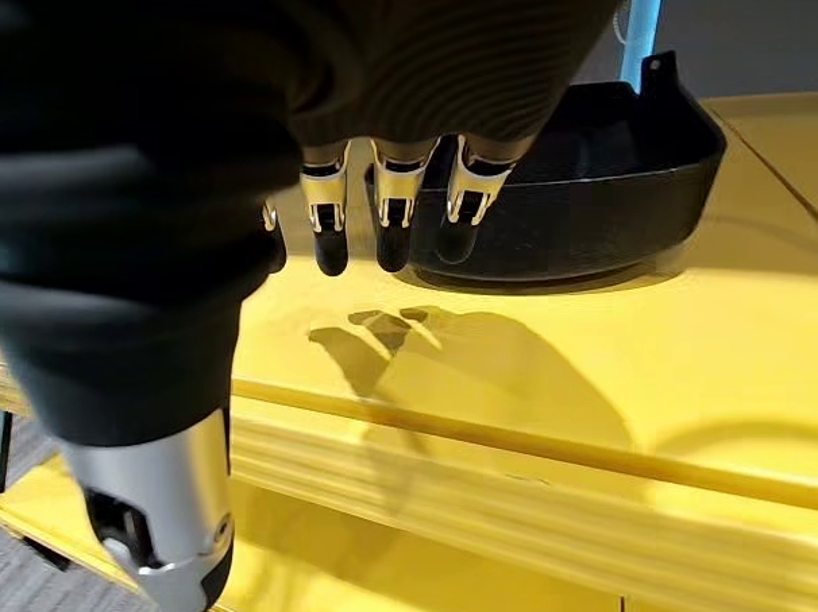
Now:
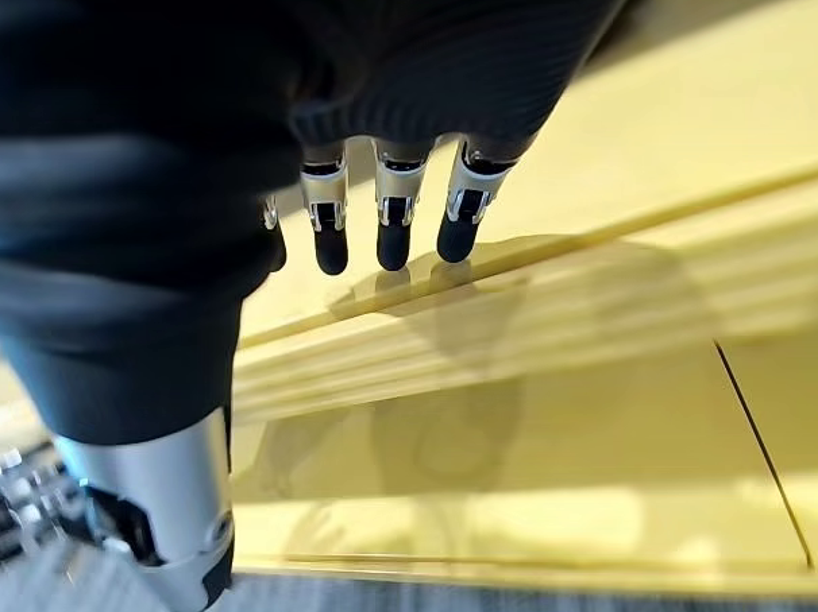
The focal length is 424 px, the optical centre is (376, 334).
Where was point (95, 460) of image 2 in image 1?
on the gripper
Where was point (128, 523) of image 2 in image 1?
on the gripper
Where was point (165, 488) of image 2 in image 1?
on the gripper
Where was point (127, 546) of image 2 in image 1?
on the gripper
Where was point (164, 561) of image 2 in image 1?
on the gripper
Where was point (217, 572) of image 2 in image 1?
on the gripper
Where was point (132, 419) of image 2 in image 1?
on the gripper
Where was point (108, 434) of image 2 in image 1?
on the gripper
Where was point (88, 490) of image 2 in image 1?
on the gripper
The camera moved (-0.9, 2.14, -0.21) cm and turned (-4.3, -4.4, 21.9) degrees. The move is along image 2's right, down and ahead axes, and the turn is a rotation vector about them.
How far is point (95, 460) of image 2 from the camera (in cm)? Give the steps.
Match in image 1: it moves with the camera, so can't triangulate
Depth by eye ≈ 7.0 cm
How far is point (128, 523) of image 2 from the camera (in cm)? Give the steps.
Match in image 1: it moves with the camera, so can't triangulate
Depth by eye ≈ 7.8 cm
